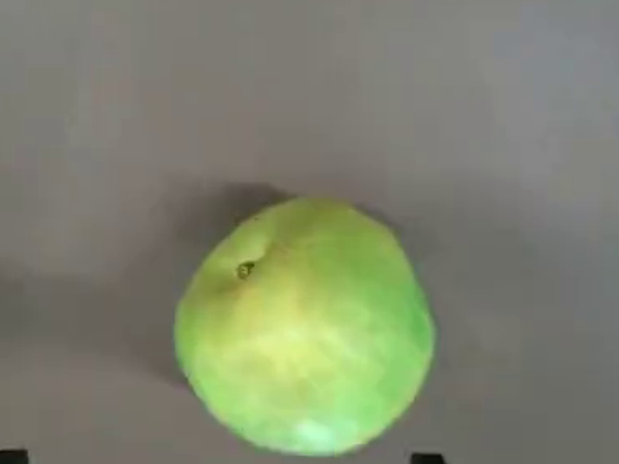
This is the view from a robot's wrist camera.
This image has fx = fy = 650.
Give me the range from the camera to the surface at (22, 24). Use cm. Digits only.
20.6

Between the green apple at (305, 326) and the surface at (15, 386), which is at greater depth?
surface at (15, 386)

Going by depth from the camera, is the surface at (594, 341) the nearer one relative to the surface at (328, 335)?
No.

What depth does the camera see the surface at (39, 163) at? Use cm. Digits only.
21.6

